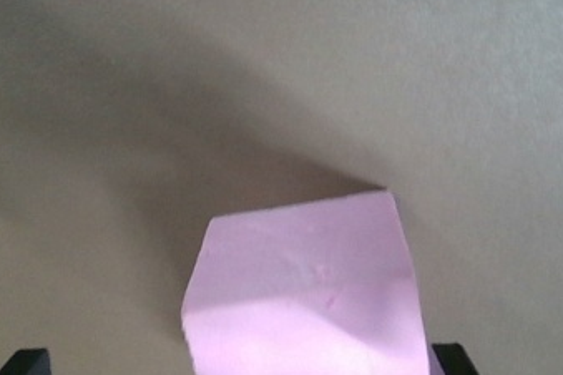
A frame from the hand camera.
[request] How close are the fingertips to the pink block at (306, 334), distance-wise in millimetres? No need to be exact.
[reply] Approx. 18 millimetres.
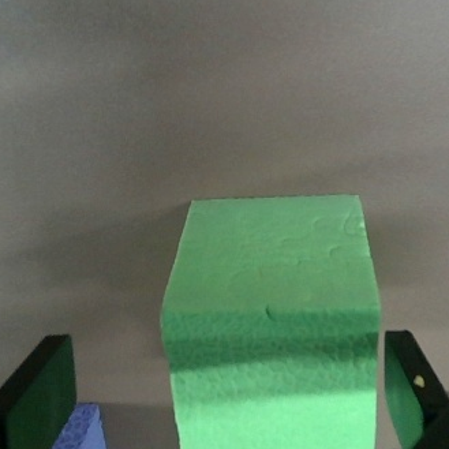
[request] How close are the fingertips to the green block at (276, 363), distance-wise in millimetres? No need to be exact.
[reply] Approx. 28 millimetres.
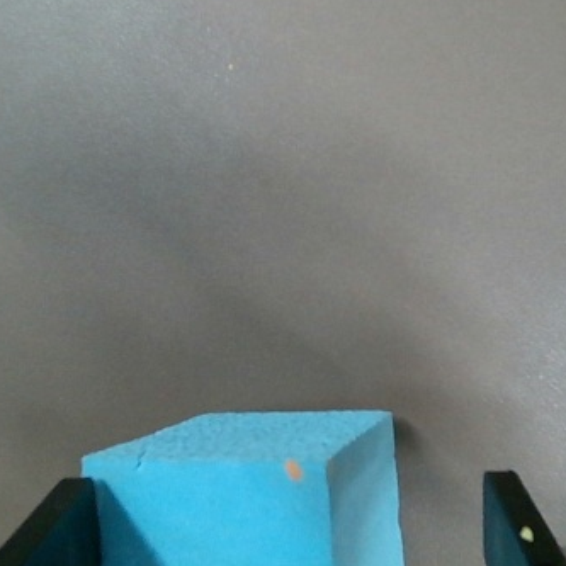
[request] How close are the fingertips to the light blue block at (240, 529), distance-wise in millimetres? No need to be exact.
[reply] Approx. 30 millimetres.
